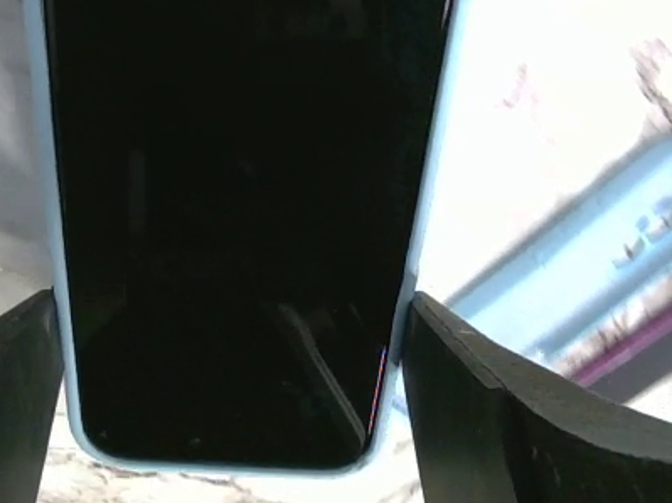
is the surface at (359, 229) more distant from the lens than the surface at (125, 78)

yes

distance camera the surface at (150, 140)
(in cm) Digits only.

11.8

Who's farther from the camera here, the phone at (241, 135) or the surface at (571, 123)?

surface at (571, 123)

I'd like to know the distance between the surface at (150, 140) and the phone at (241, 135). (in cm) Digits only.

1.7

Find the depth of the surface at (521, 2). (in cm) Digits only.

17.5

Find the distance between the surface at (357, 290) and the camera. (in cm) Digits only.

14.1

